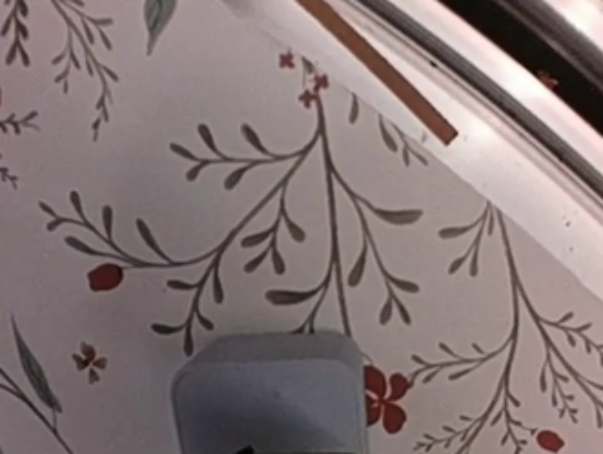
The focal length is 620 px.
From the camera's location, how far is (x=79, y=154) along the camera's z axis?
0.523 feet

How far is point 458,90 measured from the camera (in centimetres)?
16.5

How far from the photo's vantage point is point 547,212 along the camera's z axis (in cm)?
16.2

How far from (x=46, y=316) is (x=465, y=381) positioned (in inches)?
4.61

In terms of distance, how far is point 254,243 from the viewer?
0.16 meters

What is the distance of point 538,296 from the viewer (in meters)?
0.15

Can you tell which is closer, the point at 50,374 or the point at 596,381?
the point at 596,381

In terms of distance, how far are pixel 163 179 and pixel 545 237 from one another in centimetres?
10.3

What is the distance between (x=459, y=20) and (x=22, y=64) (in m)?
0.12

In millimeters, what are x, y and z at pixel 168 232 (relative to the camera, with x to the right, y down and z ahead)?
(-34, 1, 159)

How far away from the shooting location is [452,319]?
152 mm

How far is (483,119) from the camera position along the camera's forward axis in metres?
0.16

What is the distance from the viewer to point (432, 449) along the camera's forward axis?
0.511 feet

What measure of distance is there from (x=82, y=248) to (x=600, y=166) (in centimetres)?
14.4

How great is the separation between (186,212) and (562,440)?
0.383 feet

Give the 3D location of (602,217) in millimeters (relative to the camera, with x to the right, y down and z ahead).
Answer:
(85, -4, 163)

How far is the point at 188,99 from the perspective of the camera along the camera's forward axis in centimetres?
15.4

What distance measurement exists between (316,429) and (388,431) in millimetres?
35

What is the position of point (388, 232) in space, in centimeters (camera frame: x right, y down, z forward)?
(2.1, 0.1, 15.1)
